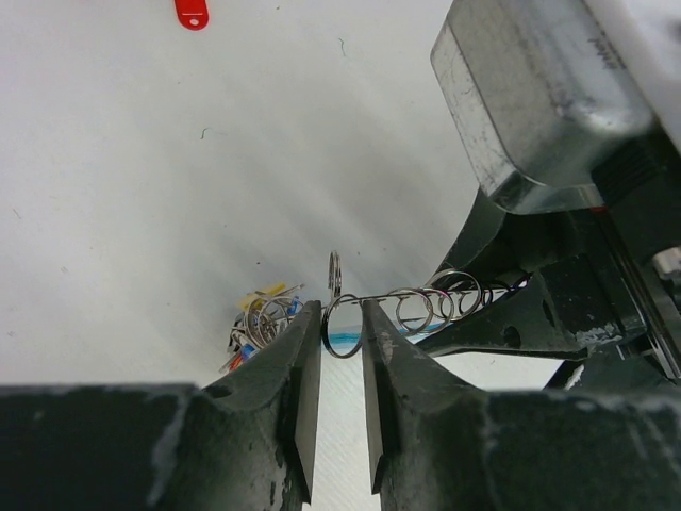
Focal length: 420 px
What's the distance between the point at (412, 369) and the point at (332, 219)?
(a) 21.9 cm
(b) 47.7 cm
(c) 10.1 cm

(a)

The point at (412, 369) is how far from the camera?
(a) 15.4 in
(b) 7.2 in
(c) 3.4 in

(c)

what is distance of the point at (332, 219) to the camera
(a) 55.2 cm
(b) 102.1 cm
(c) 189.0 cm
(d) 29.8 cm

(d)

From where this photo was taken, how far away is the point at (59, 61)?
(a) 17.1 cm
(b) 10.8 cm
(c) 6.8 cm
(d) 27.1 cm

(d)

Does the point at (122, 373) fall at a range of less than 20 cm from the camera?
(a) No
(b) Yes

(a)

